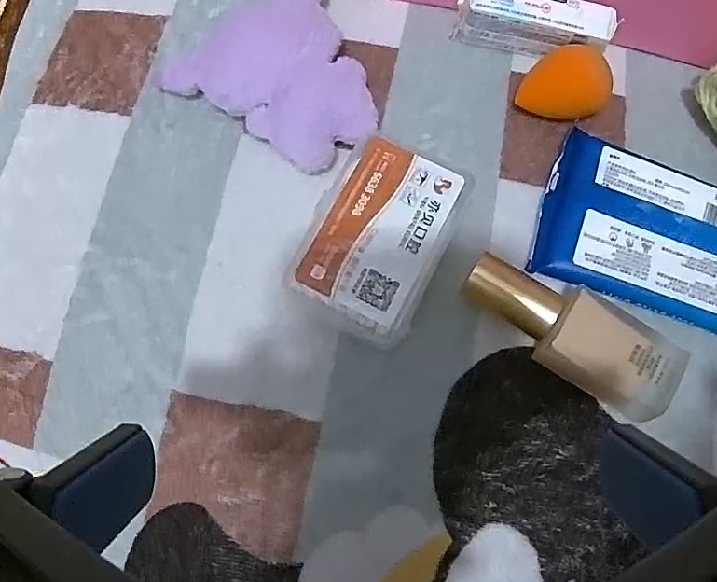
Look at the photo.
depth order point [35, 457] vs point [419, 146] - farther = Point [419, 146].
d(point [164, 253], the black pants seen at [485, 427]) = Not in frame.
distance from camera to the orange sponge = 33 centimetres.
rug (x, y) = [102, 216]
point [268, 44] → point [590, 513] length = 27 centimetres.
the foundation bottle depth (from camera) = 29 centimetres.
